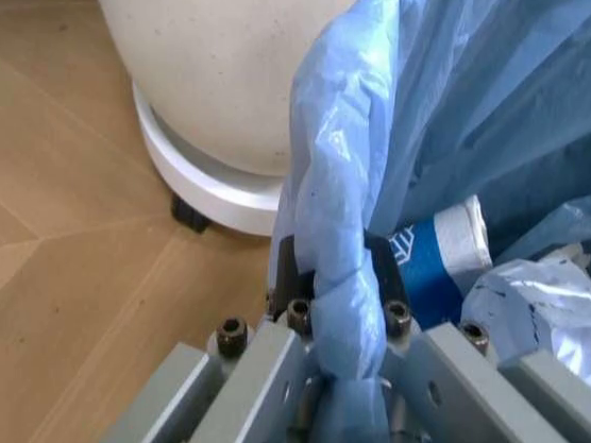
How far is the bag at column 473, row 99 from where the picture was taken?
[A] 17 centimetres [B] 10 centimetres
-> [A] 17 centimetres
Can you estimate how far pixel column 422, row 176 is from the bag at column 473, row 99?
[A] 4 centimetres [B] 17 centimetres [C] 2 centimetres [D] 8 centimetres
-> [A] 4 centimetres
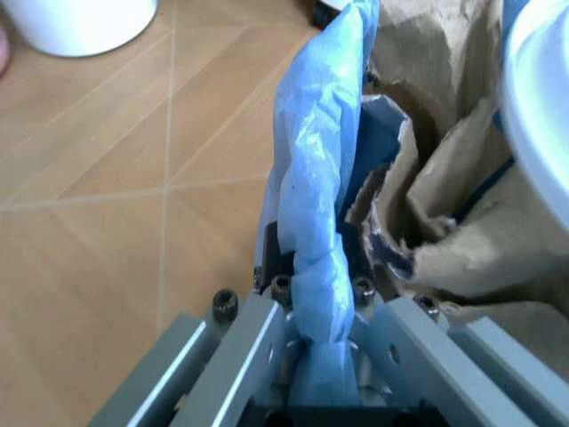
How far is pixel column 151, row 218 from where the picture was taken?
[A] 33 centimetres [B] 46 centimetres
-> [B] 46 centimetres
Can you estimate how far pixel column 154, row 170 is from pixel column 312, row 135?
[A] 48 centimetres [B] 23 centimetres [C] 6 centimetres [D] 12 centimetres
-> [A] 48 centimetres
